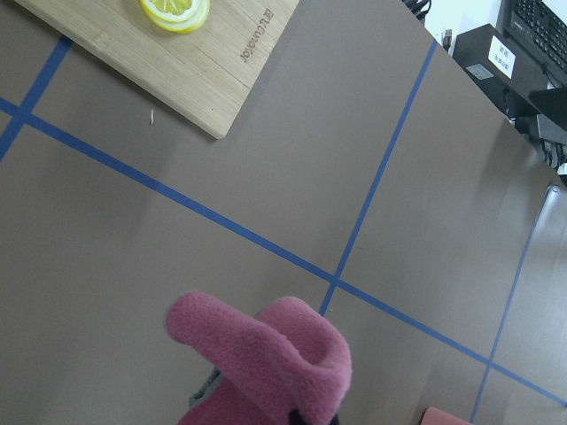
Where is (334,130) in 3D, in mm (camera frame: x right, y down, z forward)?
(65, -109, 533)

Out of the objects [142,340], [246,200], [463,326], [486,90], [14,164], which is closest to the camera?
[14,164]

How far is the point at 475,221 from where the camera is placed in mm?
694

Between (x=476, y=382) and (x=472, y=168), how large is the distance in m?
0.37

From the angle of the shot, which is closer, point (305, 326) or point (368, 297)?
point (305, 326)

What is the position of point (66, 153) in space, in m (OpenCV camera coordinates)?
(-0.198, -0.056, 0.376)

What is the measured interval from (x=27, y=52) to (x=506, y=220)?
746 millimetres

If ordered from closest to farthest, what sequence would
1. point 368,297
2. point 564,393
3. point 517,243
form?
point 368,297, point 517,243, point 564,393

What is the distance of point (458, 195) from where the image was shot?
2.190 feet

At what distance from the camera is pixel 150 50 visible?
1.298 feet

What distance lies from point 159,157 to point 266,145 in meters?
0.12

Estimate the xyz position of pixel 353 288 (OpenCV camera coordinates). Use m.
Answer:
(0.094, 0.100, 0.560)

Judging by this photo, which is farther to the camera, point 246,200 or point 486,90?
point 486,90

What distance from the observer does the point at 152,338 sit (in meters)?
0.42

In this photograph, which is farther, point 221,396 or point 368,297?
point 368,297

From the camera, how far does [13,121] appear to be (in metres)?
0.35

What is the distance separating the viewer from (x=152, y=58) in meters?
0.40

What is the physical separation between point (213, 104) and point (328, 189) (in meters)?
0.18

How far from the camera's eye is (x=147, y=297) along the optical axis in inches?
16.48

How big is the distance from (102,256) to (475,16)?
832 mm

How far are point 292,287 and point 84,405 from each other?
25.1 centimetres

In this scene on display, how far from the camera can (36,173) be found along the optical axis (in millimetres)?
364

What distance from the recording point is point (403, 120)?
59.6 centimetres
